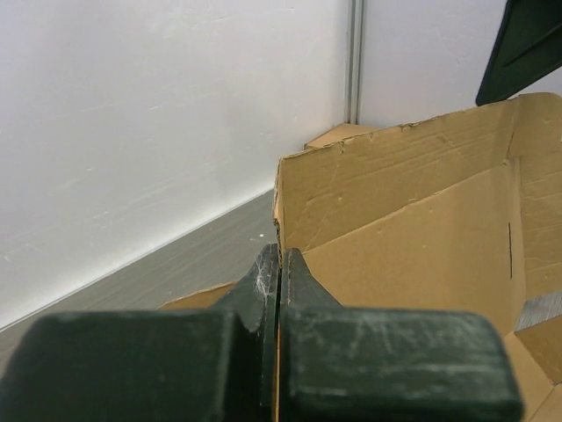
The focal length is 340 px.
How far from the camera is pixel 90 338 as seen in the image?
0.033 metres

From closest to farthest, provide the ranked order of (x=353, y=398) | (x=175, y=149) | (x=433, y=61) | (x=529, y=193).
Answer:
(x=353, y=398) < (x=529, y=193) < (x=175, y=149) < (x=433, y=61)

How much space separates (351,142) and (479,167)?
14.8cm

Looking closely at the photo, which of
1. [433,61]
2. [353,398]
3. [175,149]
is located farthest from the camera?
[433,61]

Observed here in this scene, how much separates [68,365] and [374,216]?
0.204 metres

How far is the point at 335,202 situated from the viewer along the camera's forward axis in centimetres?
19.6

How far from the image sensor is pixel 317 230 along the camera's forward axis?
0.640 ft

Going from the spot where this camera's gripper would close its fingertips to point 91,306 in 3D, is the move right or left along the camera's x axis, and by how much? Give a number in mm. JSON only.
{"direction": "left", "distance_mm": 258}

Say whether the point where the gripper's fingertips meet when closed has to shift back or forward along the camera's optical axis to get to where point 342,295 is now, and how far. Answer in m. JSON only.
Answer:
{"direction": "forward", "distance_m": 0.065}

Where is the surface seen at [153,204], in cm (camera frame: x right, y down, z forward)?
(-21.4, -1.4, 57.1)

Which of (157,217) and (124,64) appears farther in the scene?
(157,217)

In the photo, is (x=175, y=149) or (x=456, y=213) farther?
(x=175, y=149)

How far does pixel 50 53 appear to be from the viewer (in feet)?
1.338

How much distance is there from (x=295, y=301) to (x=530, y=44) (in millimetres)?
278

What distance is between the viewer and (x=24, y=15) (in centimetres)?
38.1

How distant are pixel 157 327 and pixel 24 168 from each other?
0.505 m

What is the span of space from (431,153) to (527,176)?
150mm

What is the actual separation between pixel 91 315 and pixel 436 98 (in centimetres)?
83.0

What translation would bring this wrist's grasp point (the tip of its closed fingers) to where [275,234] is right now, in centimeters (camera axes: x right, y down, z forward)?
(-0.9, 2.0, 44.0)

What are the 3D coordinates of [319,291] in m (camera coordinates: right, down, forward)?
(0.010, 0.022, 0.095)

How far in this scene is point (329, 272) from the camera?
0.680 ft

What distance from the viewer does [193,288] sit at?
48.8cm

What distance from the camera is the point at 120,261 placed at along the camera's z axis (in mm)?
551

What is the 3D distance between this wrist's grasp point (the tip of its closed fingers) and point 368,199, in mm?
86

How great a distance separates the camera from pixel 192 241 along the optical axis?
586 millimetres

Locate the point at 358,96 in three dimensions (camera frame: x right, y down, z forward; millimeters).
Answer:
(193, -291, 859)

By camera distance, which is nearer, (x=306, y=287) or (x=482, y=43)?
(x=306, y=287)
